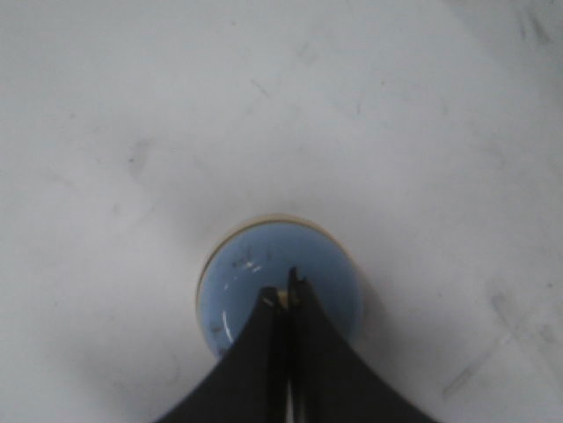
Relative to the camera, is the point at <303, 293> nearer than the point at <206, 258>? (yes/no)
Yes.
Find the distance between the point at <559, 137> and the camera. Answer in meters. Number only.
0.183
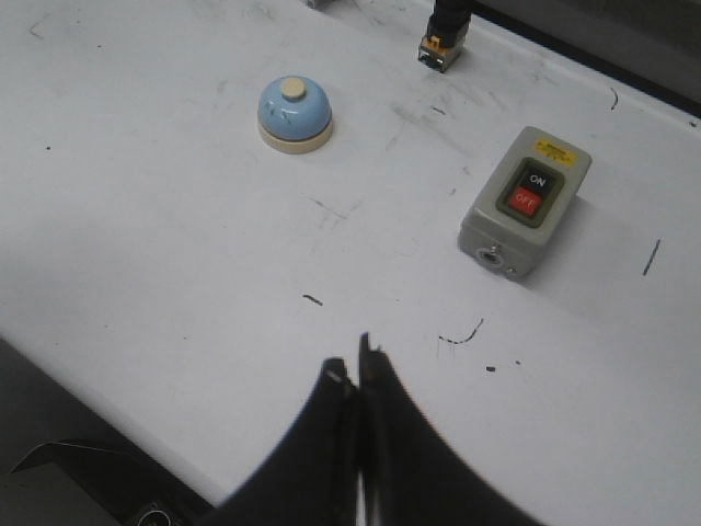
Relative to the camera, is the point at <337, 502> nearer than the point at <493, 187>? (yes/no)
Yes.
Find the distance between the point at <167, 290> and the camera. Answer in meters. Number only.
0.378
